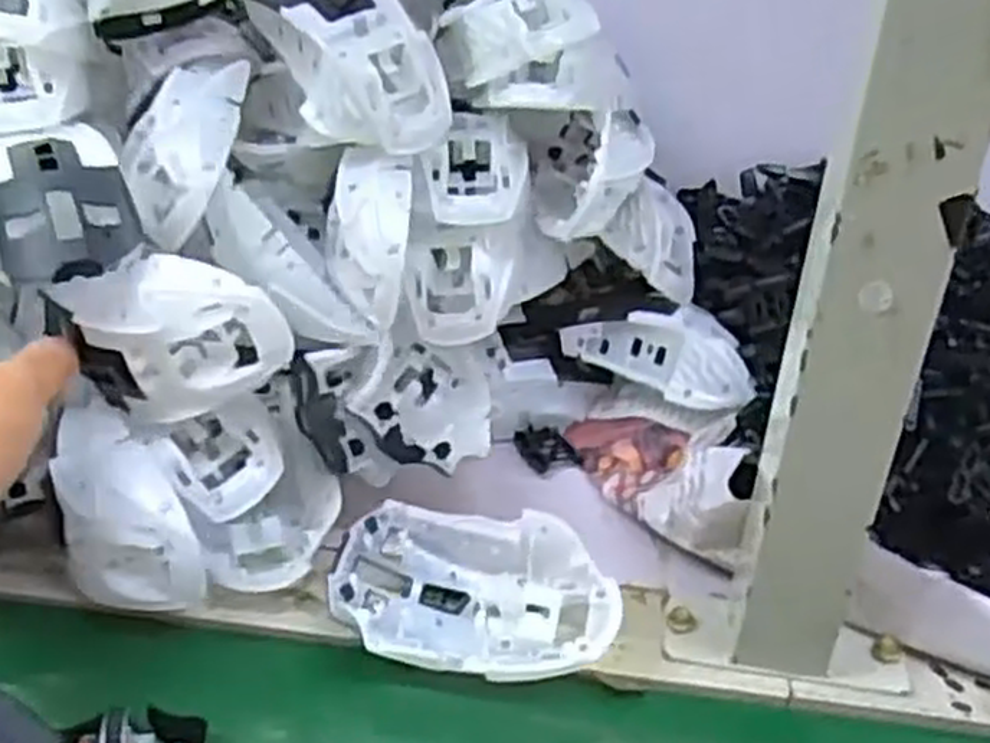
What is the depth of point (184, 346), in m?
0.40
